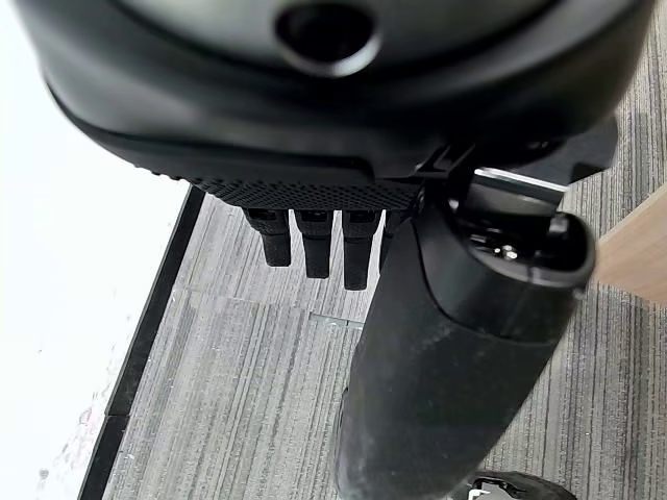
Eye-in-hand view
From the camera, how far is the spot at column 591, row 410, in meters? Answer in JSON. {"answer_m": 0.468}
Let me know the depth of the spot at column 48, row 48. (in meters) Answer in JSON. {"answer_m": 0.046}
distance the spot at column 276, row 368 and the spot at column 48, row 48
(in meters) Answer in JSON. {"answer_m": 0.563}
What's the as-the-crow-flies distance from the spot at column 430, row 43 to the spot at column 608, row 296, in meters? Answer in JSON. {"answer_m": 0.622}
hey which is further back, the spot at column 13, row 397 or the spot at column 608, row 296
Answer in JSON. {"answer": "spot at column 608, row 296"}
